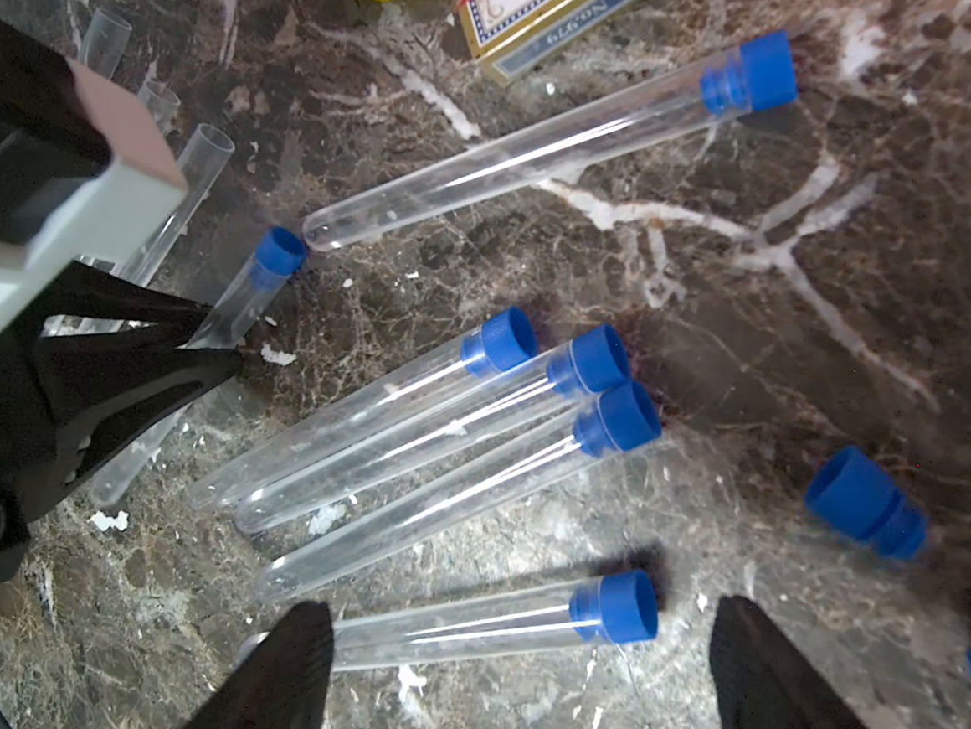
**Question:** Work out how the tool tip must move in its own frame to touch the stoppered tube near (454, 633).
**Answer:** left: 1.9 cm; down: 7.6 cm; forward: 5.3 cm

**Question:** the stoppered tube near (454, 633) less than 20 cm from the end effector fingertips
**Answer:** yes

